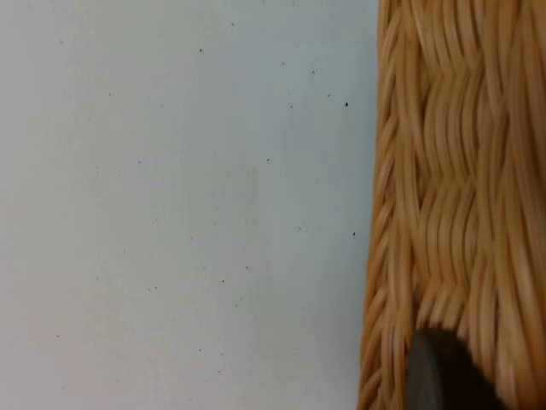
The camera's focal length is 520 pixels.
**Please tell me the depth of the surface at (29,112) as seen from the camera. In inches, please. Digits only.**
8.0

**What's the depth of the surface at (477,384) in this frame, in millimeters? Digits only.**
92

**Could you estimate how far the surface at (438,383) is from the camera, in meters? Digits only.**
0.093

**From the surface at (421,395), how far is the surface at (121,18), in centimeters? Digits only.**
19.4

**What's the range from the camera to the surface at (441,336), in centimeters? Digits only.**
10.9

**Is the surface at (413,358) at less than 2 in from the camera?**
No

